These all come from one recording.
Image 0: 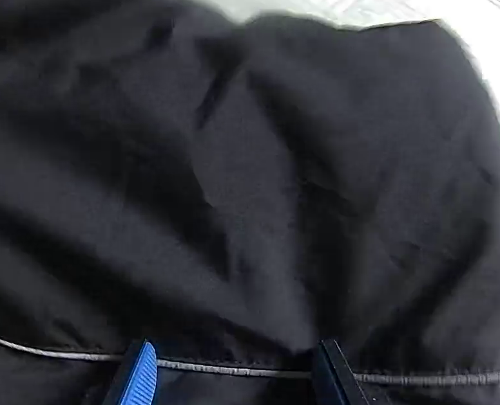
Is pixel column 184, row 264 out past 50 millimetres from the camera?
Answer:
Yes.
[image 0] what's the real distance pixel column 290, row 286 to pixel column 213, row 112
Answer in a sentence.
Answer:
The Euclidean distance from pixel column 290, row 286 to pixel column 213, row 112 measures 76 millimetres.
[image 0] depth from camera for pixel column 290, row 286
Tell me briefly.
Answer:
Pixel column 290, row 286 sits 130 millimetres from the camera.
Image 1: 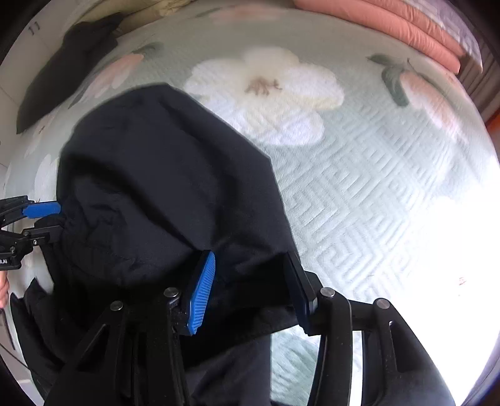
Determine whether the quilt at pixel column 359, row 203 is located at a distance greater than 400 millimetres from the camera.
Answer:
No.
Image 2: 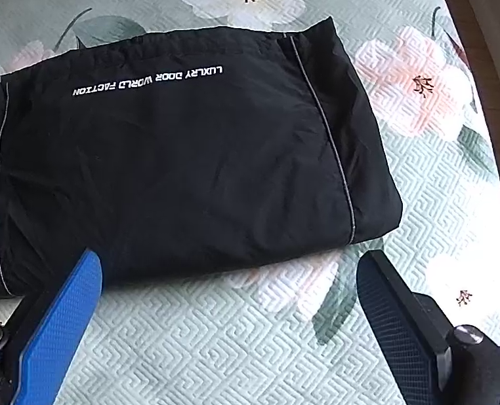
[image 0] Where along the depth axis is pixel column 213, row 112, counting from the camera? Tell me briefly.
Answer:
Pixel column 213, row 112 is at a depth of 159 millimetres.
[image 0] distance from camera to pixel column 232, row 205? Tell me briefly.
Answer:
The depth of pixel column 232, row 205 is 143 millimetres.
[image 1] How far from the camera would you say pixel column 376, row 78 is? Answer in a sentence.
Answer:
Pixel column 376, row 78 lies at roughly 222 millimetres from the camera.
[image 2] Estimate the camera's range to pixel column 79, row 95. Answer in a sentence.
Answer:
In camera coordinates, pixel column 79, row 95 has a depth of 446 millimetres.
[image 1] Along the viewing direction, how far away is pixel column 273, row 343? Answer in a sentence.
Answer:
The range from the camera to pixel column 273, row 343 is 139 millimetres.
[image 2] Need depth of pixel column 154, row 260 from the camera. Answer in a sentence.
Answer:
Pixel column 154, row 260 lies at roughly 440 millimetres from the camera.
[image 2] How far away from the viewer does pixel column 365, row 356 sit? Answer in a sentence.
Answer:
Seen from the camera, pixel column 365, row 356 lies at a depth of 489 millimetres.
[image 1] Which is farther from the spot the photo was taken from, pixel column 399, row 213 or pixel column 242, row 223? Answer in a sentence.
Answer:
Comparing pixel column 399, row 213 with pixel column 242, row 223, the object at greater depth is pixel column 399, row 213.
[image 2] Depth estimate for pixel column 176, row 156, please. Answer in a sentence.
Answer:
Seen from the camera, pixel column 176, row 156 lies at a depth of 445 millimetres.
